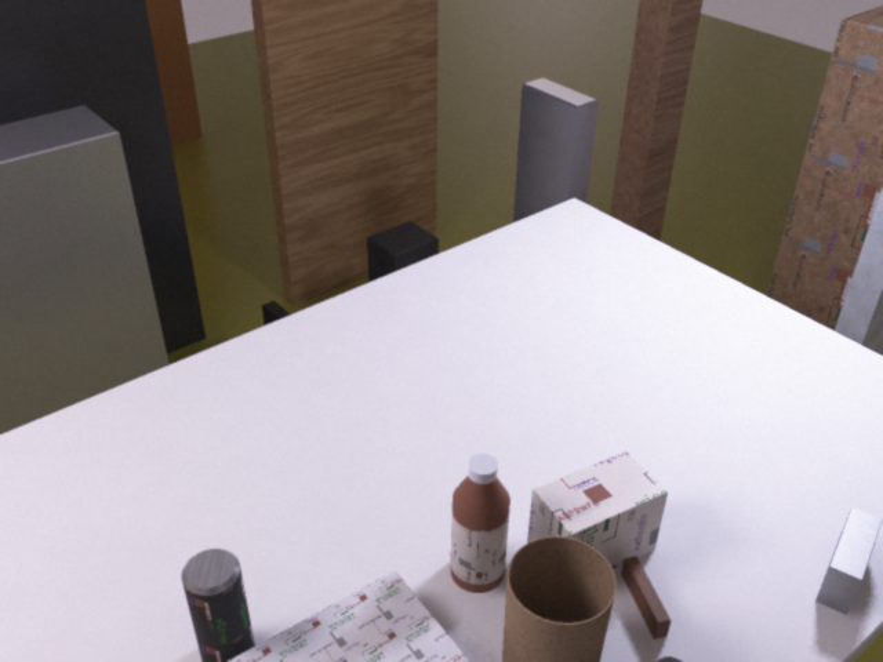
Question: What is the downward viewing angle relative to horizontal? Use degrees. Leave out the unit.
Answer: 36

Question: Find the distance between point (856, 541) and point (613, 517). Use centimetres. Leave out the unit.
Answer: 26.5

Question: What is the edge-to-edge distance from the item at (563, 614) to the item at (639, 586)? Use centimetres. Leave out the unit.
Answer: 6.4

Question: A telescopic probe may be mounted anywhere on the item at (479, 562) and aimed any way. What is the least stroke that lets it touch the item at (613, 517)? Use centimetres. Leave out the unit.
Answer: 3.7

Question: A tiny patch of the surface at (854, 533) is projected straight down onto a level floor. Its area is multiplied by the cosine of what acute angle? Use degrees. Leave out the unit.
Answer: 0

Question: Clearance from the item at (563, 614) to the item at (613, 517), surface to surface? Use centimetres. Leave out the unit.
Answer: 3.6

